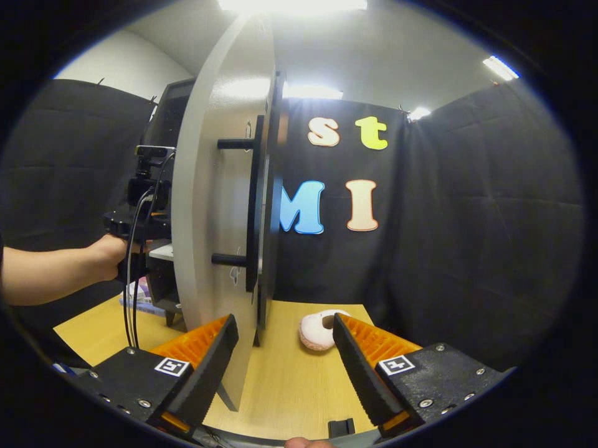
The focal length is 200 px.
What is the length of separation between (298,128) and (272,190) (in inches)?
29.59

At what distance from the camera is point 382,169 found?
0.963m

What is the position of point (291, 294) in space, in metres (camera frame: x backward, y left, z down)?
(-0.898, 0.033, 0.379)

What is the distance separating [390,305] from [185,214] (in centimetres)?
103.8

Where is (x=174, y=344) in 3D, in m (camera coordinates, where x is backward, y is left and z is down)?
(-0.078, 0.071, 0.080)

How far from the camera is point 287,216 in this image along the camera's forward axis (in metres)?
0.929

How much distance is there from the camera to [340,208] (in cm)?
94.0

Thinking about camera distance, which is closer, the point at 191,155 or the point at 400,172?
the point at 191,155

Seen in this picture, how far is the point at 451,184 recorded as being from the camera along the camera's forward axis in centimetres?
66.6

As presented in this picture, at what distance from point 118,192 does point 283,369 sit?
108.2cm

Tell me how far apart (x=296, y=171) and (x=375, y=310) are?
2.994 feet

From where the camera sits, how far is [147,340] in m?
0.363

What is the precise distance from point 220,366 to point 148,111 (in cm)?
146.8

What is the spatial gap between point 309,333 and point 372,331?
1.537 ft

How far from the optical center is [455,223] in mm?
630

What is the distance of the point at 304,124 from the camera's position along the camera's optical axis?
99.2cm

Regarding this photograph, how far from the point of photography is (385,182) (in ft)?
3.129

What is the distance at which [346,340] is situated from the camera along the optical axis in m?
0.104

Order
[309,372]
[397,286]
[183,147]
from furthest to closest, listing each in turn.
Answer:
[397,286] > [309,372] > [183,147]

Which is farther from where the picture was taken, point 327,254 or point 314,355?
point 327,254

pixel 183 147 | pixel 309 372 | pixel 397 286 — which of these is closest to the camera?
pixel 183 147

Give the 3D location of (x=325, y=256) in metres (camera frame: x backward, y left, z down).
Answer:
(-0.916, -0.125, 0.173)
